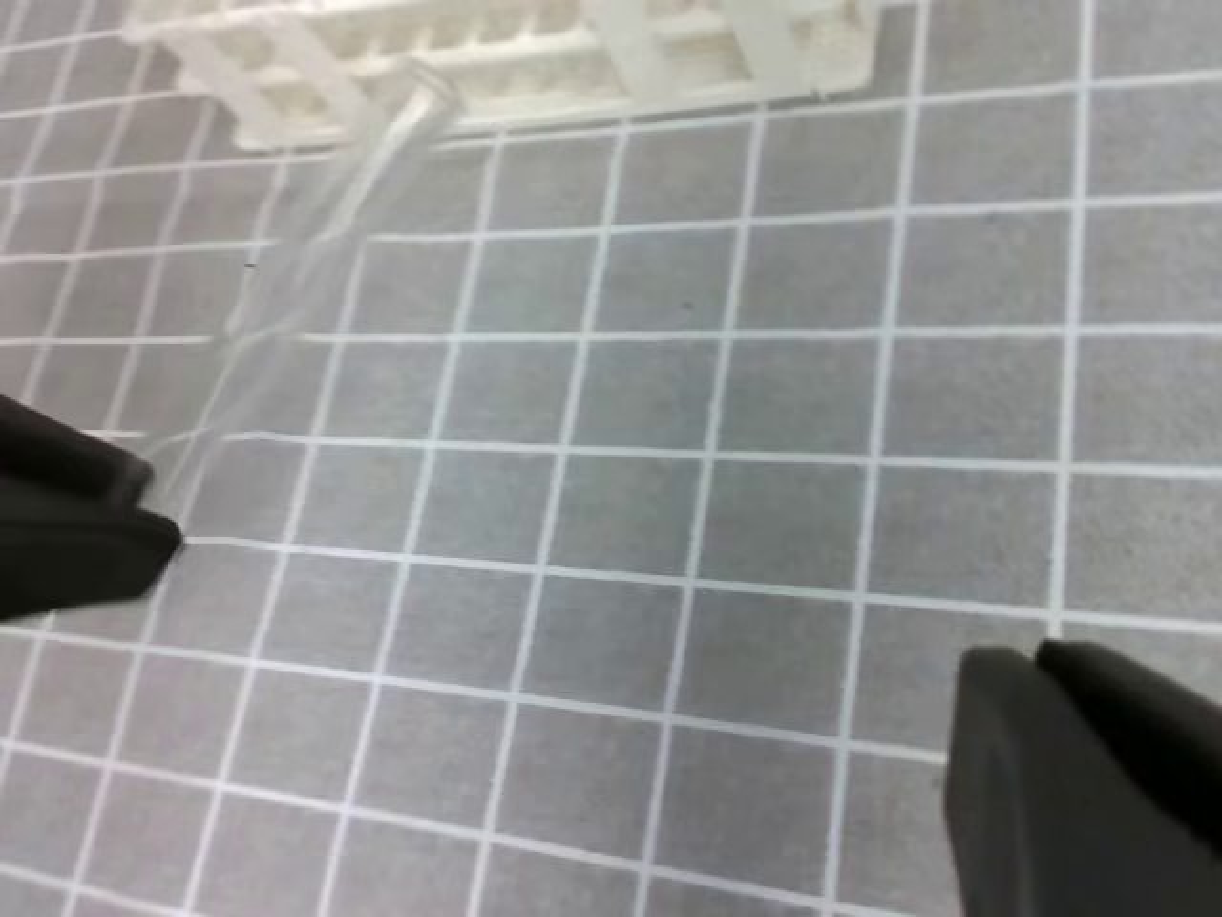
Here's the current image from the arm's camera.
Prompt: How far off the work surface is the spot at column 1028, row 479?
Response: 0.000 m

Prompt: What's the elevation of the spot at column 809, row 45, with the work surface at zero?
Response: 0.017 m

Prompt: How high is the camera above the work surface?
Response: 0.306 m

